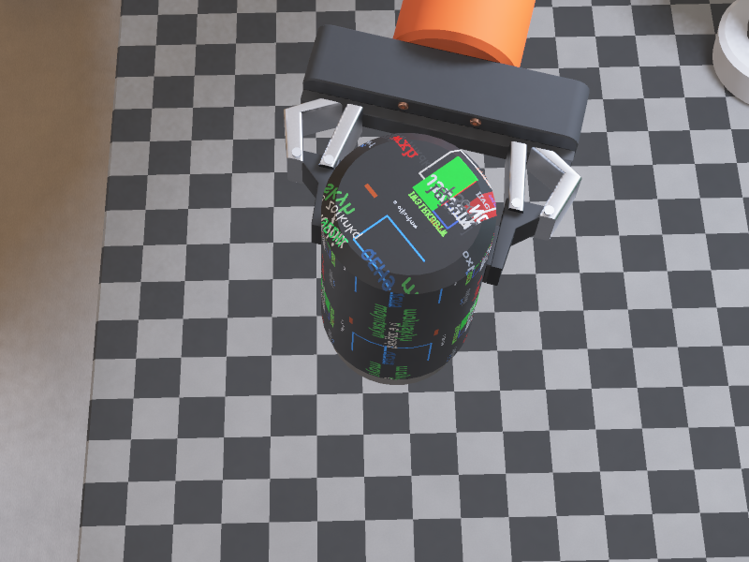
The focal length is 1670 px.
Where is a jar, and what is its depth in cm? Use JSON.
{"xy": [403, 255], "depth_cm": 68.2}
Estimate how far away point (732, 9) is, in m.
1.24
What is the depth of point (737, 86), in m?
1.22
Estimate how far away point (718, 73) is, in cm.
123.9
